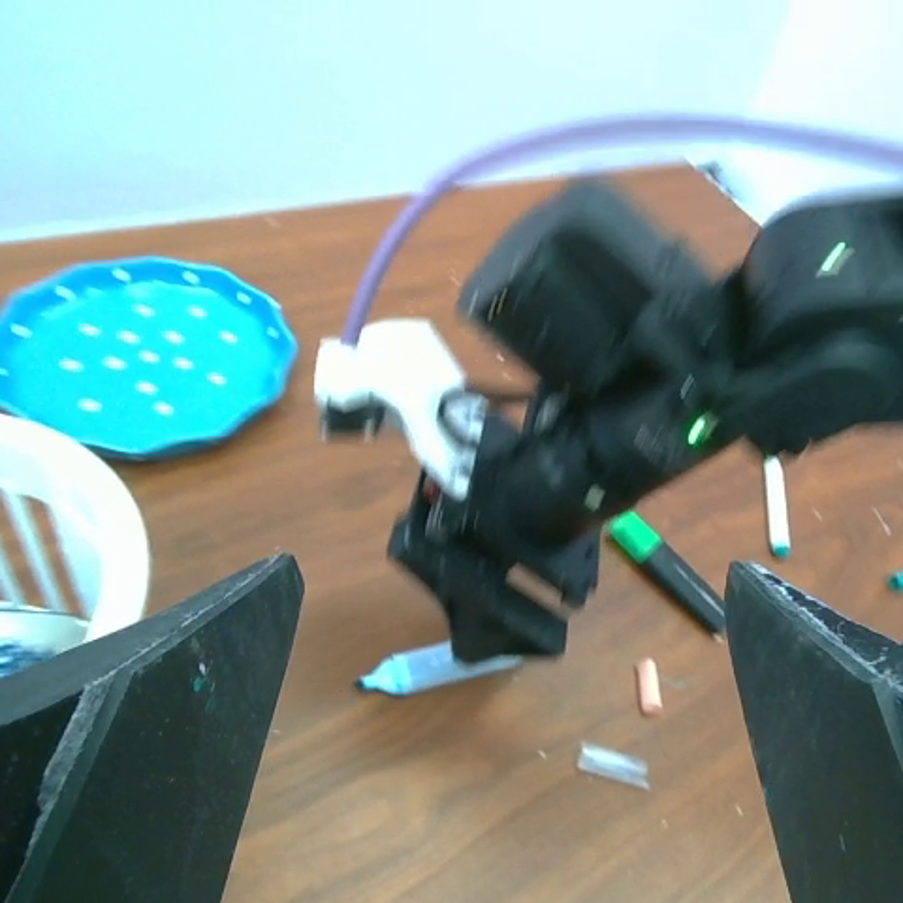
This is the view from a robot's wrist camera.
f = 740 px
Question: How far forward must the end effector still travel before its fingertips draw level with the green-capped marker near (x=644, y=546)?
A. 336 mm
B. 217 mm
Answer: B.

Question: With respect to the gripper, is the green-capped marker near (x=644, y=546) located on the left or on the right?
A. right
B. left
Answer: A.

